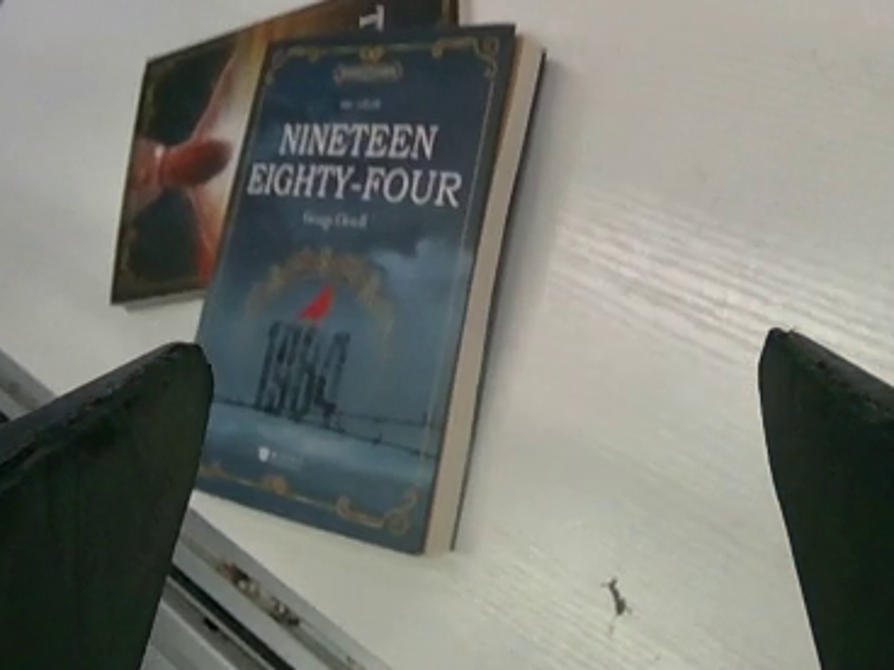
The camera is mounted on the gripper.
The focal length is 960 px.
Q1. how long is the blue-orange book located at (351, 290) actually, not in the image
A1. roughly 203 millimetres

